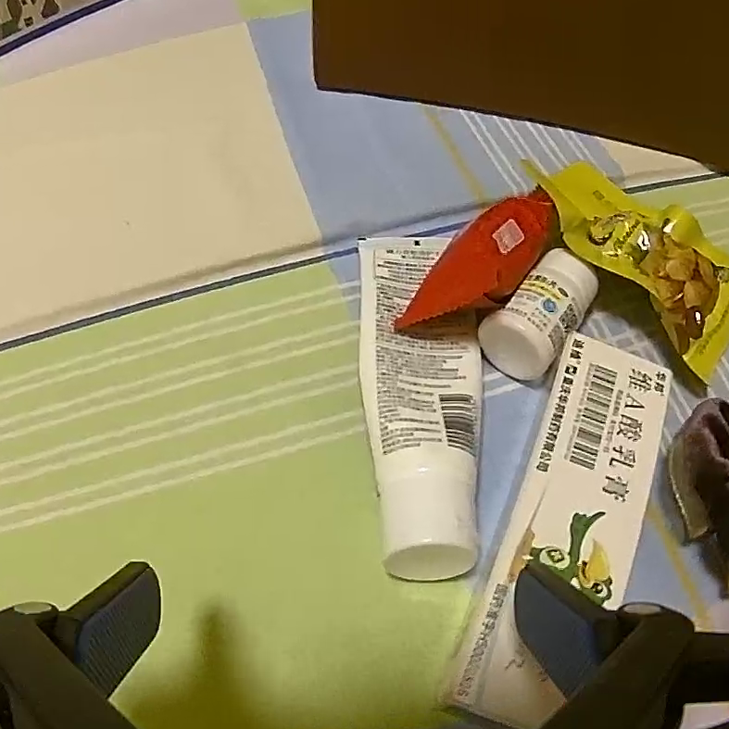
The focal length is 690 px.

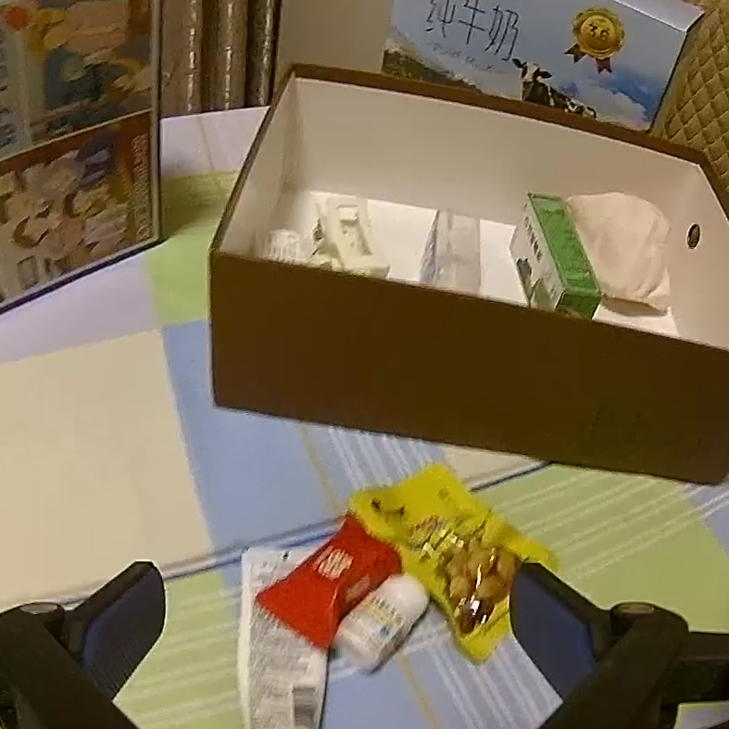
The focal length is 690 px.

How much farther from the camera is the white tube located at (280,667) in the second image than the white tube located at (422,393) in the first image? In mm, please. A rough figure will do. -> 85
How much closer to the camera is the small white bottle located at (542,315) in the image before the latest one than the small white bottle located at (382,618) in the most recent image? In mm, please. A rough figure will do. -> 93
